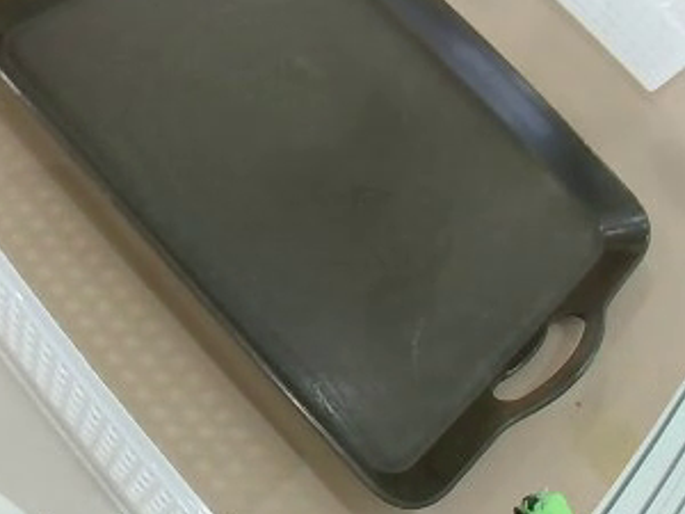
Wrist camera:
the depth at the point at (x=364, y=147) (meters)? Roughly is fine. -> 0.52 meters.
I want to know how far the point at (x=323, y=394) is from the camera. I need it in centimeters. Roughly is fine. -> 44 centimeters.
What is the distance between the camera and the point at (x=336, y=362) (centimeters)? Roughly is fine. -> 45 centimeters.
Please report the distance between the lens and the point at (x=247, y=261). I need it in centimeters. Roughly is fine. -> 46 centimeters.
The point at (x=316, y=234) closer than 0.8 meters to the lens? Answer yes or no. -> Yes.
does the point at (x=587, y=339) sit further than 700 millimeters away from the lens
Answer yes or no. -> No.
